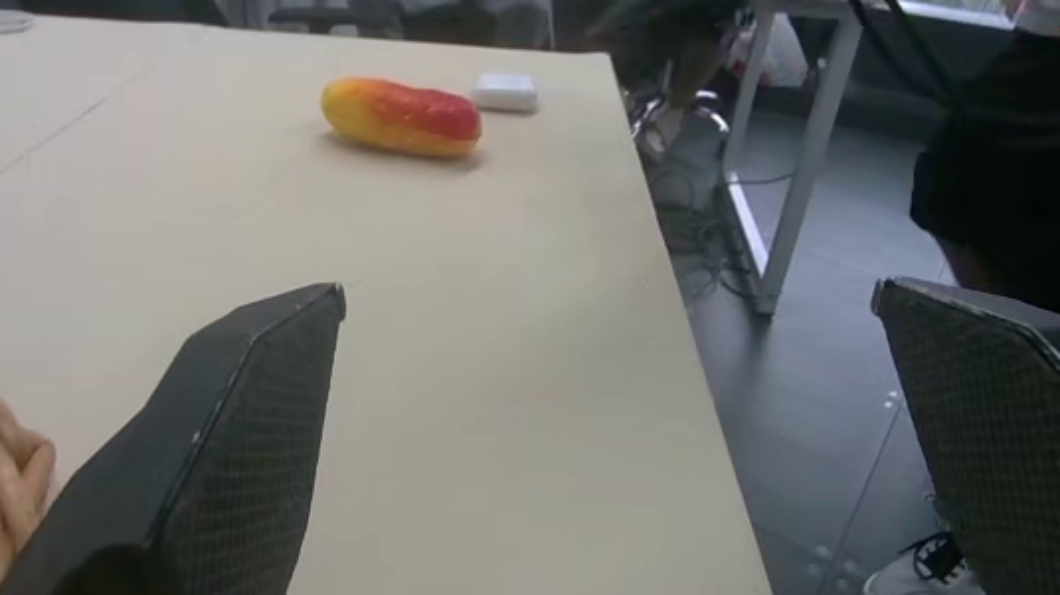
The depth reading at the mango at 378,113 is 53.2 cm.
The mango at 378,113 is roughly 4.6 cm across.
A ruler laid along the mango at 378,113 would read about 11.3 cm.
